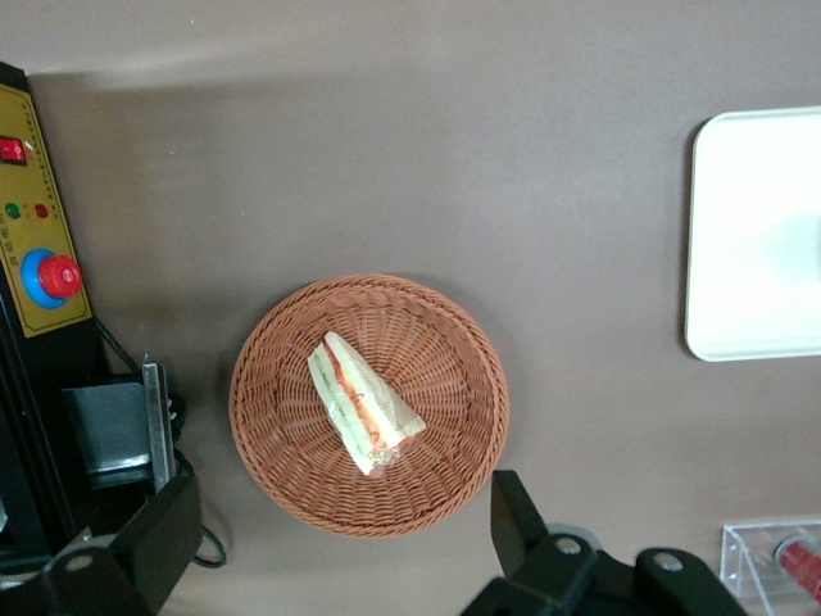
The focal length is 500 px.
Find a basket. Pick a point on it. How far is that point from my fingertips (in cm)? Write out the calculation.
Where the fingertips would meet: pixel (377, 473), depth ≈ 16.3 cm
Basket: pixel (284, 384), depth ≈ 55.7 cm
Ahead = object depth - fingertip depth = 55.7 - 16.3 = 39.4 cm
Right of the fingertips ≈ -13.3 cm
Down from the fingertips ≈ 2.6 cm
Straight-line distance = √(ahead² + right² + down²) = √(39.4² + (-13.3)² + 2.6²) = 41.7 cm
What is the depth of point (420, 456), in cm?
57.3
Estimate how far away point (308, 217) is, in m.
0.533
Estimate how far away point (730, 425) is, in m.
0.583
